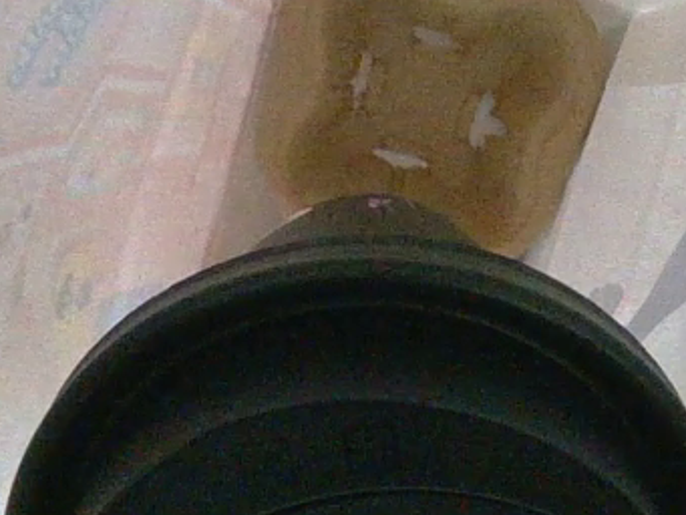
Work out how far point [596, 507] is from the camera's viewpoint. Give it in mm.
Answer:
About 74 millimeters from the camera.
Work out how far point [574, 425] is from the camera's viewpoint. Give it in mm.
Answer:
About 78 millimeters from the camera.
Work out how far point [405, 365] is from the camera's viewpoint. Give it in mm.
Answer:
About 78 millimeters from the camera.
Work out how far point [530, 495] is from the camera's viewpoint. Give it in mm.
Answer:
About 73 millimeters from the camera.
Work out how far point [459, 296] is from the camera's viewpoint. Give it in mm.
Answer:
About 84 millimeters from the camera.
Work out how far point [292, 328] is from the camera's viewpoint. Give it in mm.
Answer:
About 84 millimeters from the camera.
